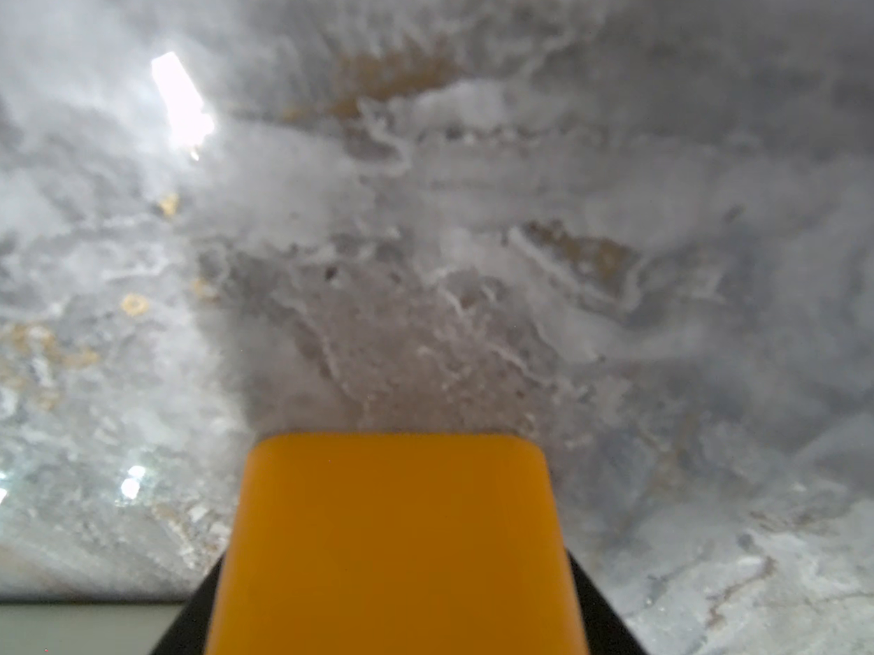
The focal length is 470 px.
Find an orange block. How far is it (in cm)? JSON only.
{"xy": [394, 621], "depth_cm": 5.6}
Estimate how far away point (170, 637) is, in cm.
7.2
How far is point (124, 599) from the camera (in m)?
0.108
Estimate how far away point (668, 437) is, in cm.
6.7
